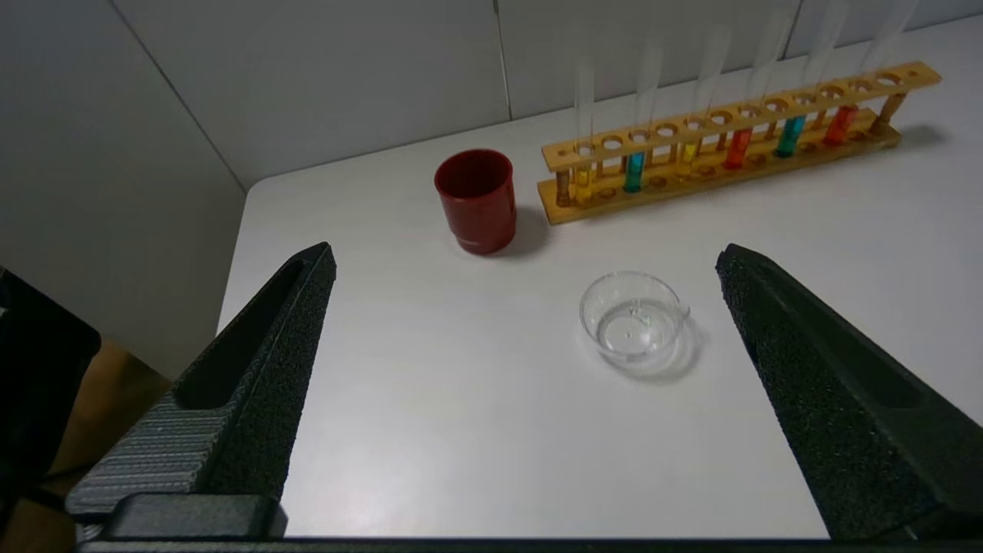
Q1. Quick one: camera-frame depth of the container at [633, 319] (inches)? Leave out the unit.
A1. 18.5

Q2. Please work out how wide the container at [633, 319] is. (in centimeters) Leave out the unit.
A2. 9.8

